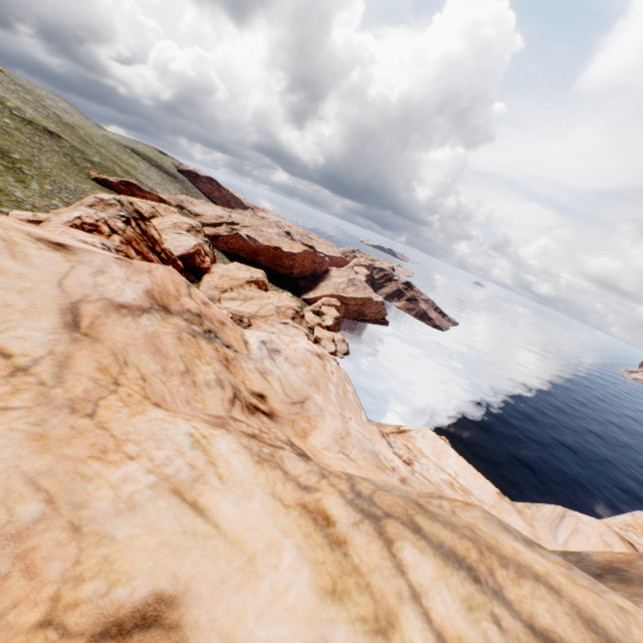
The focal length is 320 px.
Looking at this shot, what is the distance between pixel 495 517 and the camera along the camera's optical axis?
641 centimetres

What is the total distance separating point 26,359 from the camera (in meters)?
5.19

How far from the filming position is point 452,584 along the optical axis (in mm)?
4535

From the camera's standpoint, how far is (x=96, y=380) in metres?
5.69

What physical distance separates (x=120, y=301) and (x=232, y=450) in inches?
174

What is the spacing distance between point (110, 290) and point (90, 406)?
10.5ft

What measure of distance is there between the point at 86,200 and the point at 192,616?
51.1m

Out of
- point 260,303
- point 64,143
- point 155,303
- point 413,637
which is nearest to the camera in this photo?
point 413,637

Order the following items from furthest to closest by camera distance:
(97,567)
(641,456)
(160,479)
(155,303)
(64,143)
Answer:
(641,456)
(64,143)
(155,303)
(160,479)
(97,567)

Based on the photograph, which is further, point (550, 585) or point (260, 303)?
point (260, 303)

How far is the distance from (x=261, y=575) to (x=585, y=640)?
4.22 meters

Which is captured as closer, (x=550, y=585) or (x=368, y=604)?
(x=368, y=604)

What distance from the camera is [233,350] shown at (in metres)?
10.1

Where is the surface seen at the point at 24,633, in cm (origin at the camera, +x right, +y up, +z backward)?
(-257, -270, -279)

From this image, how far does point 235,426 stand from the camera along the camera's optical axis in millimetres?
6938

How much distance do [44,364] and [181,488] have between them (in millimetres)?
3126

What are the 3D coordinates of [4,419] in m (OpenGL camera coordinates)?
(-4.28, -1.32, -4.34)

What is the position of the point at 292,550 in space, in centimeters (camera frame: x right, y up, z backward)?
(-41, -329, -463)

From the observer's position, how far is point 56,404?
495 cm

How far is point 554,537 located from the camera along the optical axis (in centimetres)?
1136

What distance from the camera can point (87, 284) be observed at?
708cm

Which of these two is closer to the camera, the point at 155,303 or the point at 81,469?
the point at 81,469

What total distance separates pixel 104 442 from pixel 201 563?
7.49 feet
